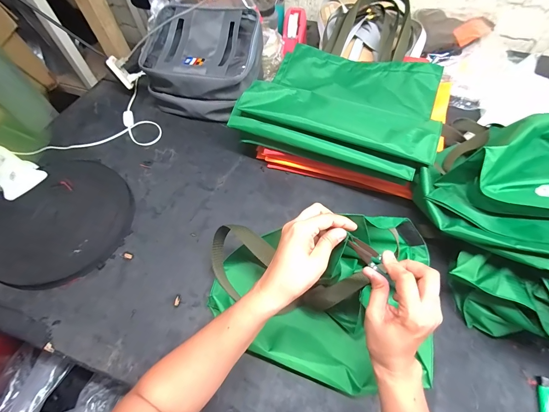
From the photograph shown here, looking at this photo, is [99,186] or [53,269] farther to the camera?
[99,186]

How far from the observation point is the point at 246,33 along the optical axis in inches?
25.74

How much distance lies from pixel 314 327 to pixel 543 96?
0.839 m

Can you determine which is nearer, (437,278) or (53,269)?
(437,278)

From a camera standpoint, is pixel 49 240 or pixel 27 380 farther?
pixel 27 380

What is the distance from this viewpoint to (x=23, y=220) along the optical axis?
21.07 inches

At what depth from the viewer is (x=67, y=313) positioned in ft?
1.538

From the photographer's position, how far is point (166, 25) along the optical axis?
27.32 inches

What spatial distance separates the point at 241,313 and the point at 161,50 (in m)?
0.685

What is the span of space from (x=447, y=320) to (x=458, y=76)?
0.669 metres

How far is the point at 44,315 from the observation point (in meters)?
0.466

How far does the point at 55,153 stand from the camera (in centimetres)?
65.3

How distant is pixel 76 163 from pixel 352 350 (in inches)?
27.83

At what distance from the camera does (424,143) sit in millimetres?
450

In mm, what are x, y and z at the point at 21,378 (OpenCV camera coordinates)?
(-655, 449, 692)

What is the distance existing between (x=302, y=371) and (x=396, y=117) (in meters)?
0.462

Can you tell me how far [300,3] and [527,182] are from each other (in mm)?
1010

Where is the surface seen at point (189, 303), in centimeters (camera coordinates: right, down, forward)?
(-15.2, 17.6, 47.2)

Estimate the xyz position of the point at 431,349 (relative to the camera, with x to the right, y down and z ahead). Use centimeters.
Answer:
(25.7, 23.5, 41.6)

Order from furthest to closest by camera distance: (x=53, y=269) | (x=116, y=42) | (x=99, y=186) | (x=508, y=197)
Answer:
1. (x=116, y=42)
2. (x=99, y=186)
3. (x=53, y=269)
4. (x=508, y=197)

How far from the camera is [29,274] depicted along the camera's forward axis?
1.611 feet

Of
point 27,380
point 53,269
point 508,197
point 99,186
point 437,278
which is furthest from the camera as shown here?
point 27,380

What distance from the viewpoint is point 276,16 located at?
78.6 cm
